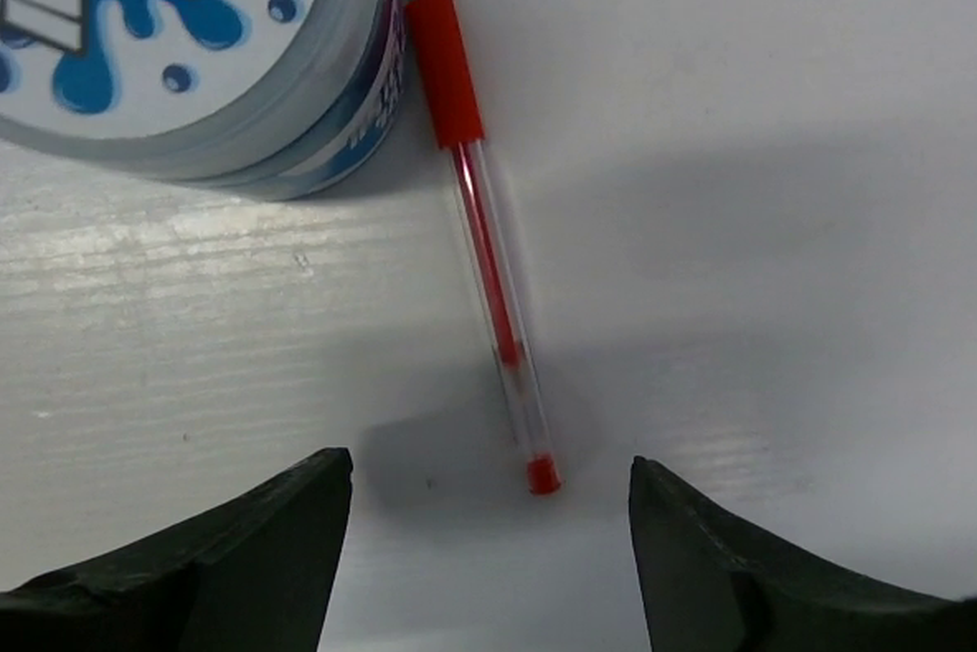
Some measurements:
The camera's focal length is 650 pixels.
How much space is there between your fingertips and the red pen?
Approximately 2.0 inches.
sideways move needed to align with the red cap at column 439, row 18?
0.4 inches left.
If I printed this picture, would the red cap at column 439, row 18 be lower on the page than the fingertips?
No.
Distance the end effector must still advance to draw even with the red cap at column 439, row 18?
Approximately 2.5 inches.
